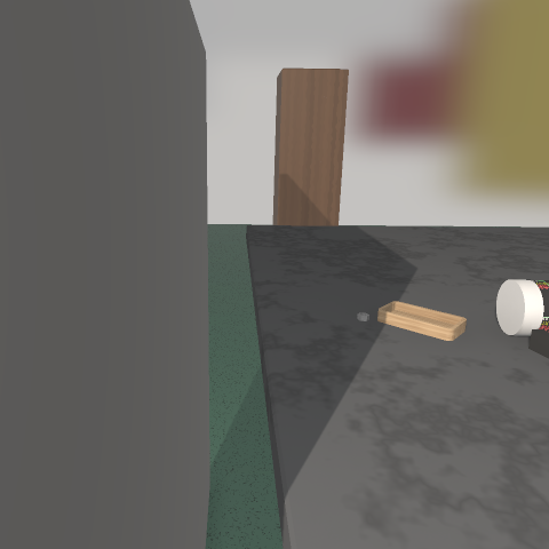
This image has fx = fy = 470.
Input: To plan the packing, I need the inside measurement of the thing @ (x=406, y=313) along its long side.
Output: approximately 6.4 centimeters
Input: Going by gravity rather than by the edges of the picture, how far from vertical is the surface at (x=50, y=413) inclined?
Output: approximately 0°
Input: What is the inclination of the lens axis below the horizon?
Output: approximately 16°
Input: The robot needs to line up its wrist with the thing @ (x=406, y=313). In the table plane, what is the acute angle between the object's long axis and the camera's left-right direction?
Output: approximately 40°
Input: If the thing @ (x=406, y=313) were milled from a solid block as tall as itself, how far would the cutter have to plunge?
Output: approximately 0.8 centimeters
